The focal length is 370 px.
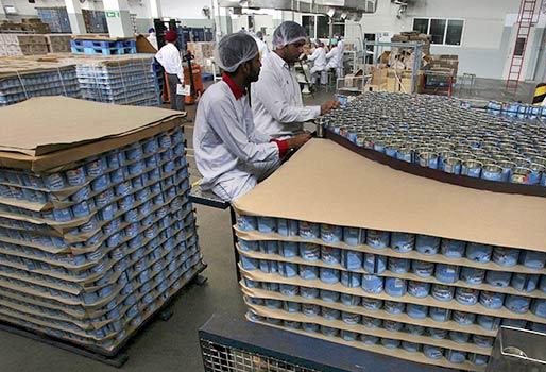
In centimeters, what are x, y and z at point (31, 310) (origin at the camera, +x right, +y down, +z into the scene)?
(-166, 87, 266)

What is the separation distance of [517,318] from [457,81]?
1656cm

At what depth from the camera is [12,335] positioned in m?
2.89

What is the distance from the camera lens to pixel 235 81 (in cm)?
267

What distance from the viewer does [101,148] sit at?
2.24 m

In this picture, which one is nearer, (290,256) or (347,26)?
(290,256)

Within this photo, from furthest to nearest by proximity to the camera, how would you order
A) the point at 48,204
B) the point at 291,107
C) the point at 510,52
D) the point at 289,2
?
the point at 510,52
the point at 289,2
the point at 291,107
the point at 48,204

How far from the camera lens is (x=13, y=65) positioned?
6.36 meters

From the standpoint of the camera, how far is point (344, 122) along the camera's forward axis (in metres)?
2.33

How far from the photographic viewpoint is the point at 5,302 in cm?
276

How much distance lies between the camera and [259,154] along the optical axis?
264cm

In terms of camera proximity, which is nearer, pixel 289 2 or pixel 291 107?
pixel 291 107

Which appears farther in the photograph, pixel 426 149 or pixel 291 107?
pixel 291 107

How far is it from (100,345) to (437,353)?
2.18m

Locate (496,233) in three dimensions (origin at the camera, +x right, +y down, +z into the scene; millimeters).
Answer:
(734, 155, 1148)

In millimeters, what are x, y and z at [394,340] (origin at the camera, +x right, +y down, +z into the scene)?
(506, 643, 1465)

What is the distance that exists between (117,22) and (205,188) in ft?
31.3

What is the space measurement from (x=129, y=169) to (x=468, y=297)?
7.09 ft

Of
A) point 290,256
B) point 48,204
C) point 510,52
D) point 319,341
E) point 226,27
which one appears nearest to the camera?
point 319,341

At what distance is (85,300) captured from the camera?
93.8 inches

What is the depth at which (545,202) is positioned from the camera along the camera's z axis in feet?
4.33

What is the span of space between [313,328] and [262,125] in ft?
7.63

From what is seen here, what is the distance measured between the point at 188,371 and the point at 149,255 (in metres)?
0.87
